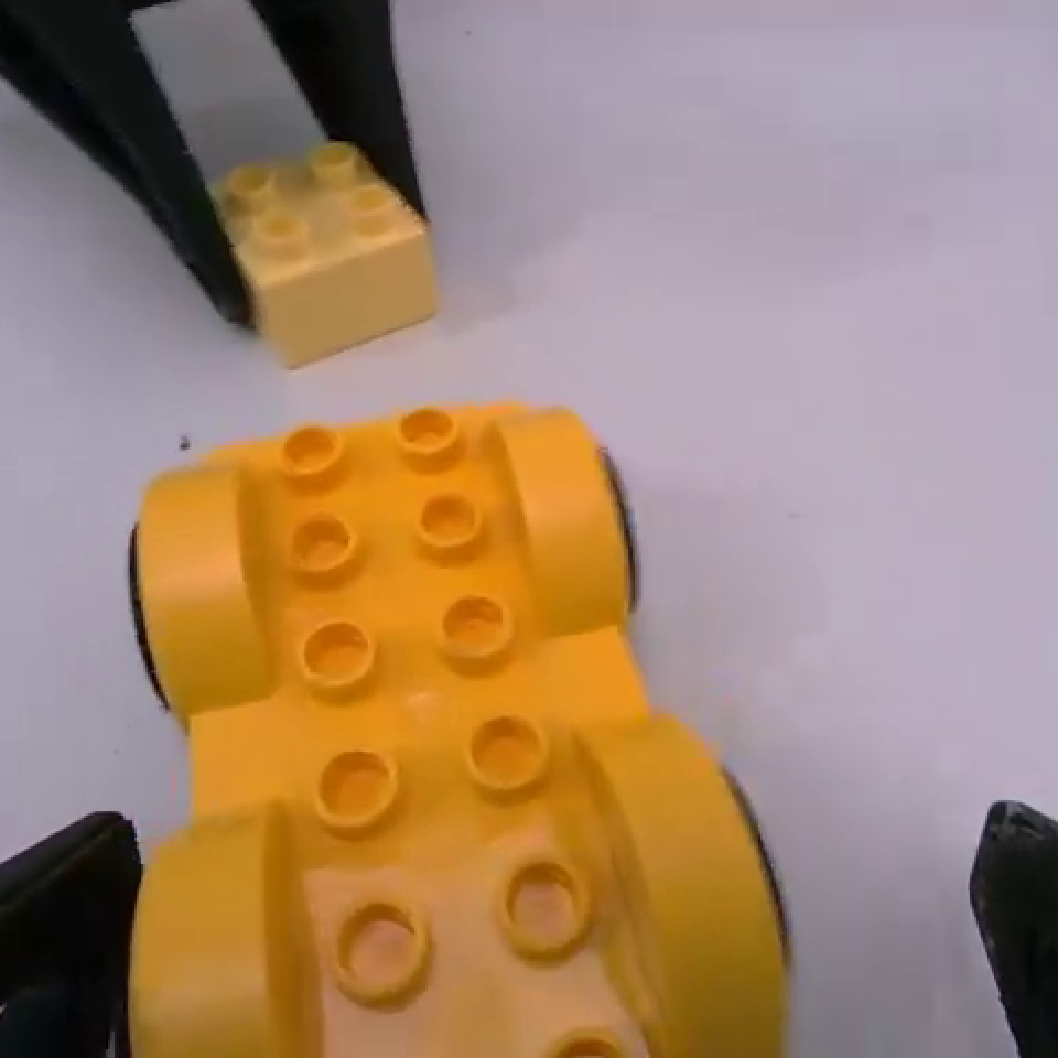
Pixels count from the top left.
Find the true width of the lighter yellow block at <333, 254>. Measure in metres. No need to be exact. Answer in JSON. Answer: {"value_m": 0.03}
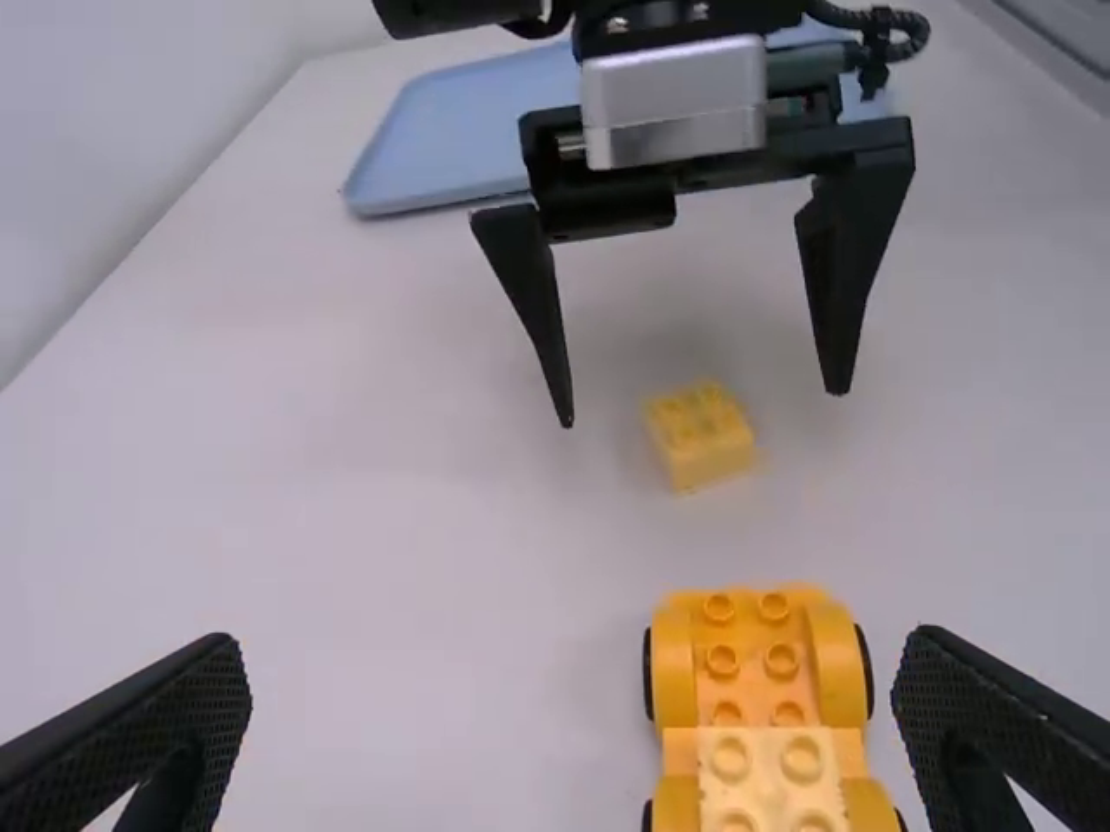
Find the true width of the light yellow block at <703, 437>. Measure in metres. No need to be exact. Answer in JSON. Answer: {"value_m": 0.04}
